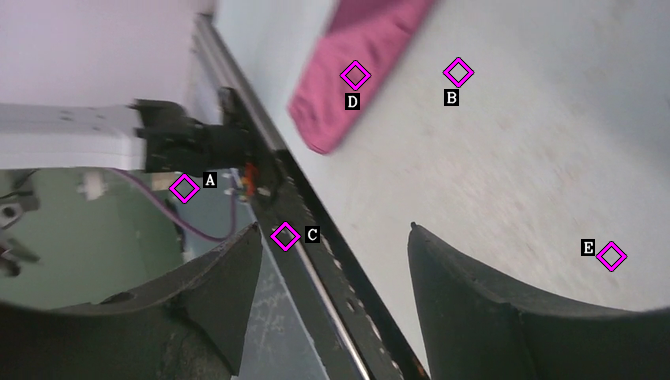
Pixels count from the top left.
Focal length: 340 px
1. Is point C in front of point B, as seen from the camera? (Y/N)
N.
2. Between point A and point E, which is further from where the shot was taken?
Point A.
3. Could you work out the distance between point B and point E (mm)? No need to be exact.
143 mm.
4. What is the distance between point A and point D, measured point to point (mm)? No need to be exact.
673 mm.
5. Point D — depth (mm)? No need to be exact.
281 mm.
